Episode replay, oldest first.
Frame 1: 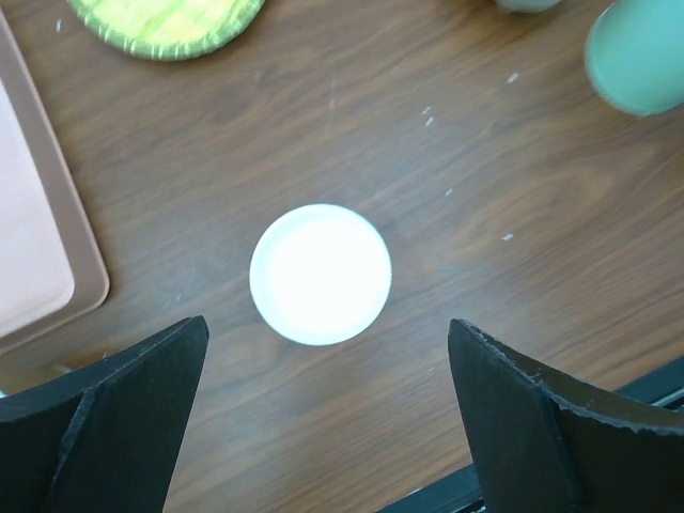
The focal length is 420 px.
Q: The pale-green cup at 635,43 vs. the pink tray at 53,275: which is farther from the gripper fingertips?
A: The pale-green cup
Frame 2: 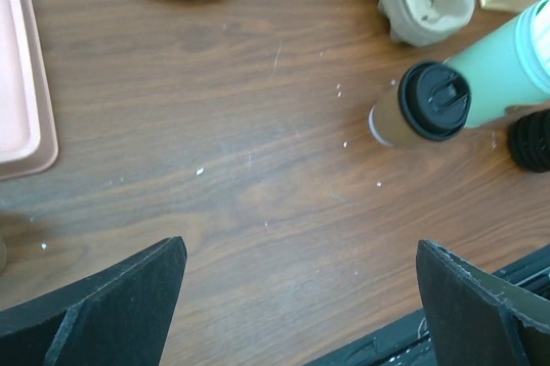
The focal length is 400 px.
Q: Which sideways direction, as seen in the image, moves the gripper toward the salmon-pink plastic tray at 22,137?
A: Left
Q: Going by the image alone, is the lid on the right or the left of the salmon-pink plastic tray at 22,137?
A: Right
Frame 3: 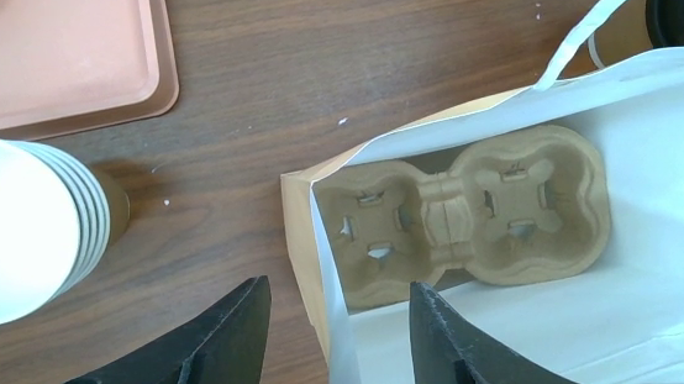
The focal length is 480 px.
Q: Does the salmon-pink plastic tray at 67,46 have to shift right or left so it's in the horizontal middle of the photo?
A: Right
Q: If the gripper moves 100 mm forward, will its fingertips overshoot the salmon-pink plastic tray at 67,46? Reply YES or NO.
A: NO
